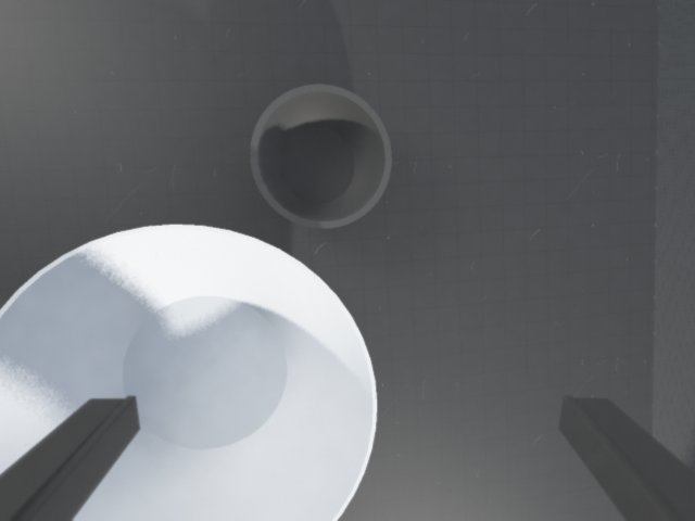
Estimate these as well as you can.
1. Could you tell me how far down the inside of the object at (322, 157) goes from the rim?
1.6 in
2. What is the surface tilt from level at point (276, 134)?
63 degrees
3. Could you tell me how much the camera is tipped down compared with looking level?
80 degrees
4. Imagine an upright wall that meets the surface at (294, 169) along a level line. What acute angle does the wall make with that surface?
90 degrees
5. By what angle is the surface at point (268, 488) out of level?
57 degrees
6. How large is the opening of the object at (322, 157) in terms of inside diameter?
3.1 in
